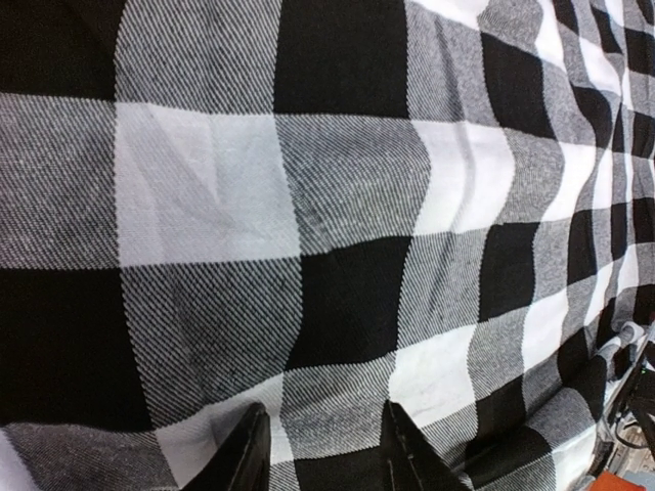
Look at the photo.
Q1. In gripper coordinates, how is the cloth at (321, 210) offset from the fingertips? Round it. Don't use digits.
A1. Zero centimetres to the left; six centimetres up; two centimetres forward.

